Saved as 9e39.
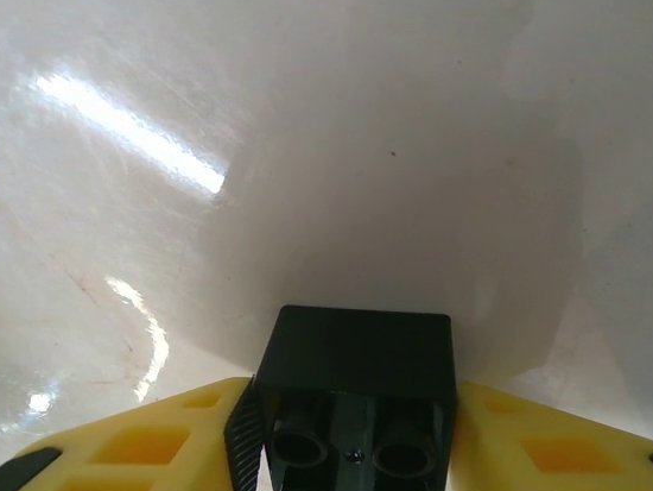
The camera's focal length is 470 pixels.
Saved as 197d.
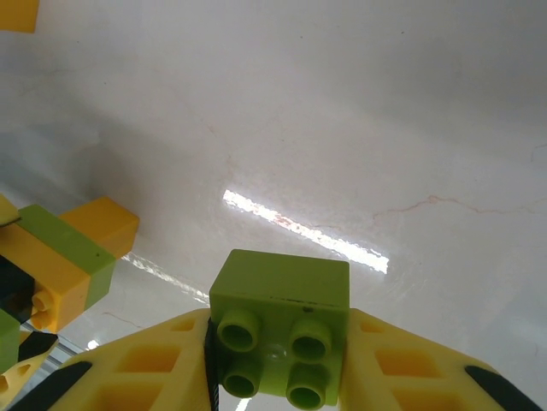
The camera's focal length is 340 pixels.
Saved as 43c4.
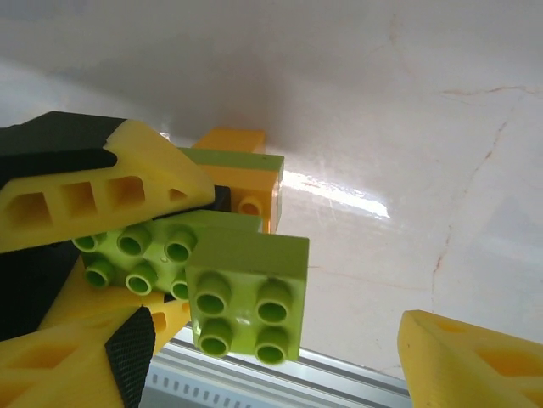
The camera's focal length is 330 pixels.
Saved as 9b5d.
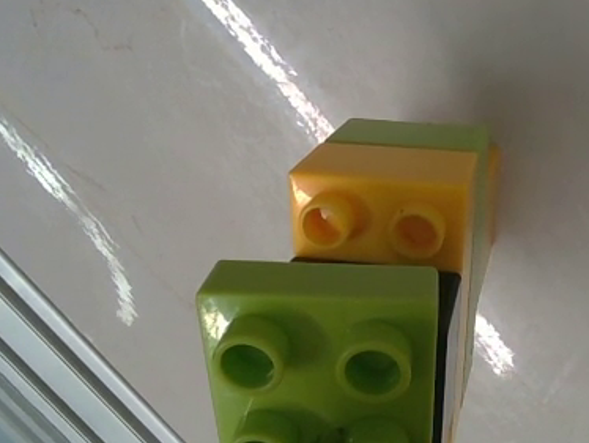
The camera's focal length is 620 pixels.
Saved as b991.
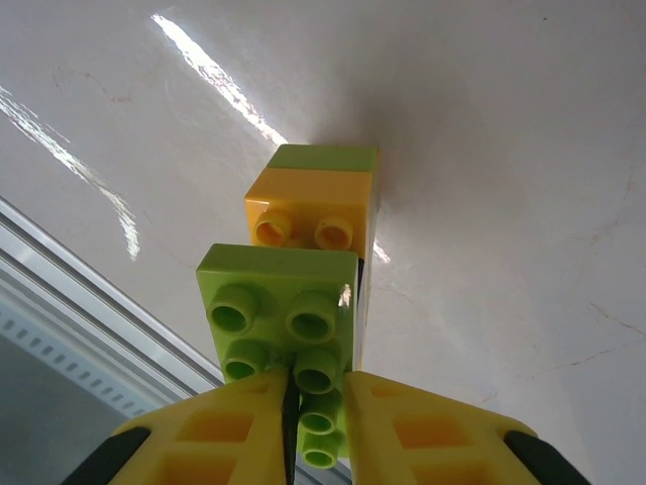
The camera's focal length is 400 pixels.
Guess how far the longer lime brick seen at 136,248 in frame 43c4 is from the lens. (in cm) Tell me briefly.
10.6 centimetres or so.
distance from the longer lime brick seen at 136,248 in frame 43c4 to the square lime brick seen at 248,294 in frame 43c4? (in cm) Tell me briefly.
My estimate is 4.2 centimetres.
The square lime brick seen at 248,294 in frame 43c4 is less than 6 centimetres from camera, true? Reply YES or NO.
NO
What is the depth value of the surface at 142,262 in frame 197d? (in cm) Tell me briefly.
24.6 centimetres from the camera.
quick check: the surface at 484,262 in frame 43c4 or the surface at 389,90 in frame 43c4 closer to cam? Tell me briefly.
The surface at 389,90 in frame 43c4 sits closer.
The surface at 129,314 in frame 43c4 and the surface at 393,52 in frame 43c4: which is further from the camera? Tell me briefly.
the surface at 393,52 in frame 43c4
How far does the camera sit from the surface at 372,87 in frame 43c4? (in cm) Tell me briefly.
That's 17.2 centimetres.
